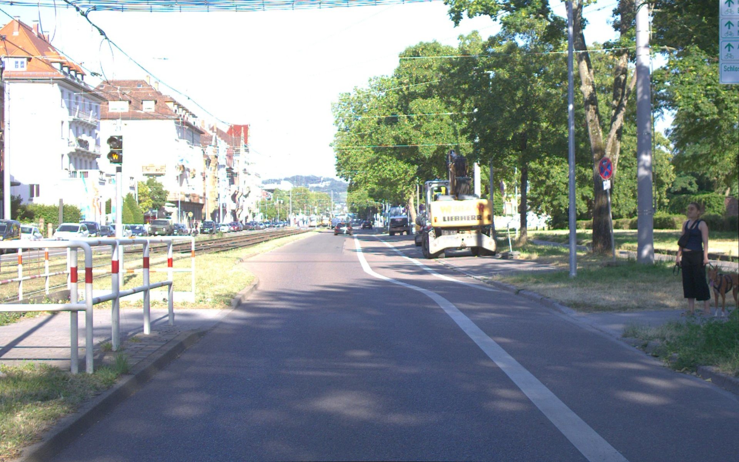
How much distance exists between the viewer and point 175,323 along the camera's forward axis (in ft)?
59.2

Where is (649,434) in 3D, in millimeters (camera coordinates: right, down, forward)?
(2042, 1498, 9545)

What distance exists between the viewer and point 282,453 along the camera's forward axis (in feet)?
28.2

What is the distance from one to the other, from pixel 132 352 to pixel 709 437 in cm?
612

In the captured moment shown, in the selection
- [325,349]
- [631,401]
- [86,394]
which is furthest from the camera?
[325,349]

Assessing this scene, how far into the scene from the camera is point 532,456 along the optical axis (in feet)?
28.1

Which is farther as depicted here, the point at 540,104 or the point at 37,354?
the point at 540,104

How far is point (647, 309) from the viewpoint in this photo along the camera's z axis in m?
20.9

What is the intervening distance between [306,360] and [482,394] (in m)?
2.79

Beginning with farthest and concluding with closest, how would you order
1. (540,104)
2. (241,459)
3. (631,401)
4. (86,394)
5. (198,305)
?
(540,104), (198,305), (631,401), (86,394), (241,459)

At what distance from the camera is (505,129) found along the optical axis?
60355mm

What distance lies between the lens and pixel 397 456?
8543mm

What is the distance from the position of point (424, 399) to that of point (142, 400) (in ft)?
7.79

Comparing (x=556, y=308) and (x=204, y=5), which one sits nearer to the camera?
(x=556, y=308)

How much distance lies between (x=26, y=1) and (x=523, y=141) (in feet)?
96.7

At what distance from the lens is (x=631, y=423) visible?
10007 mm

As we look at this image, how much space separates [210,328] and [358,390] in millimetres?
6214

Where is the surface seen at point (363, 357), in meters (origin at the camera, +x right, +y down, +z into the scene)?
(-0.04, 1.42, 14.32)

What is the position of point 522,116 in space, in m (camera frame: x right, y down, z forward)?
(6.68, -4.68, 56.79)

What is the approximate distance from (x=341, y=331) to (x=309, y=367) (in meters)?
4.23

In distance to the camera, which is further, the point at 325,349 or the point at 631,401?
the point at 325,349

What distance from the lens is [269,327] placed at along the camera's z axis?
18.0m

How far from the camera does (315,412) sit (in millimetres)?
10348
